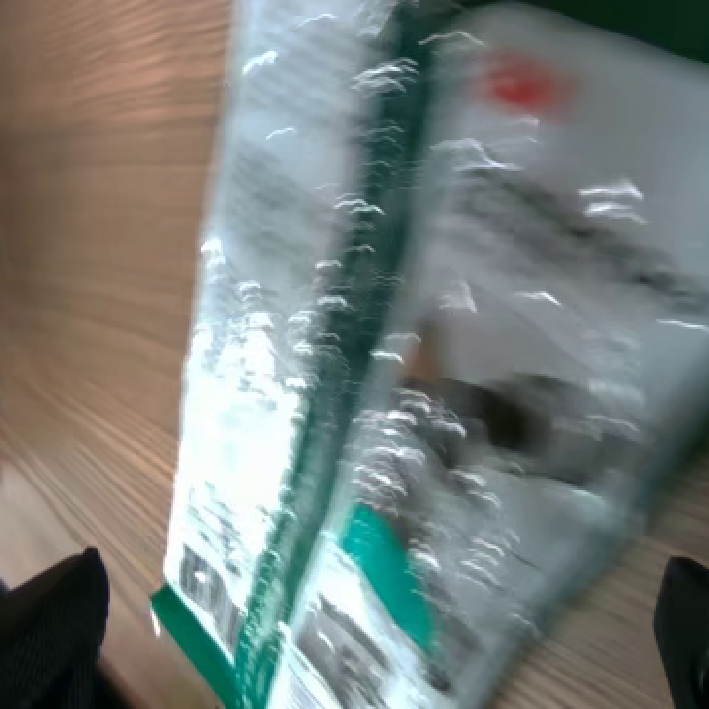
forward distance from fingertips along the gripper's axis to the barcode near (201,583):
133mm
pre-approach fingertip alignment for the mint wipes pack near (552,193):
right: 31mm, then up: 49mm
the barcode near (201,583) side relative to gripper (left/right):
left
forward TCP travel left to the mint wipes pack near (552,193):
45mm
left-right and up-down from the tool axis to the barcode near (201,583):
left: 77mm, then down: 130mm
